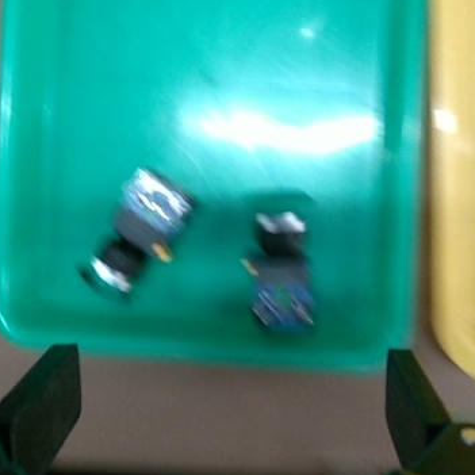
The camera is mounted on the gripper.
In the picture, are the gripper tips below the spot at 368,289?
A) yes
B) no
A
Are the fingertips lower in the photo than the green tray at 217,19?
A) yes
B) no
A
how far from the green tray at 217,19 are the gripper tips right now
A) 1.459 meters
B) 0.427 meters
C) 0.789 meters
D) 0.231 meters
D
